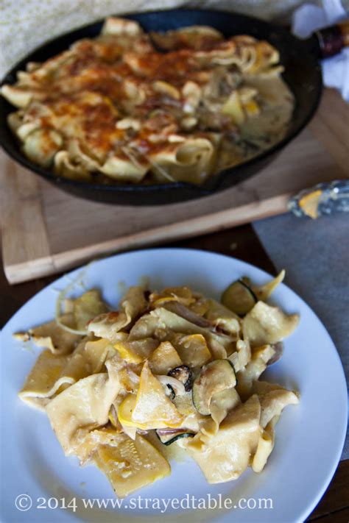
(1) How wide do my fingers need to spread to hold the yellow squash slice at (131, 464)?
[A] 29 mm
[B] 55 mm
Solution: B
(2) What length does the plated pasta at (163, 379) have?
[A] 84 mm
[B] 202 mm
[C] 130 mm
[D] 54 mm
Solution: B
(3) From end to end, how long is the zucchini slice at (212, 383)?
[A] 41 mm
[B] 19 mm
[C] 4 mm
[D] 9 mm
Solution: A
